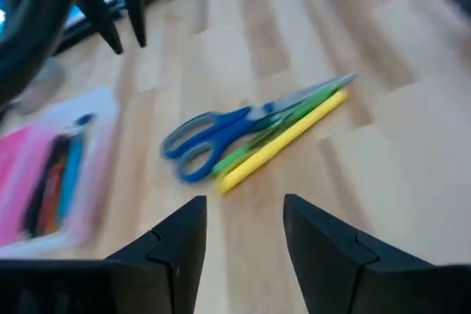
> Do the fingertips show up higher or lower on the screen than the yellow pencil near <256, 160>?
lower
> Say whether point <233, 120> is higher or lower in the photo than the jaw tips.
higher
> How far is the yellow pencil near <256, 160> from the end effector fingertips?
around 0.131 meters
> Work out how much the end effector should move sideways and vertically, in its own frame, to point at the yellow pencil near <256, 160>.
right by 0.020 meters, down by 0.027 meters
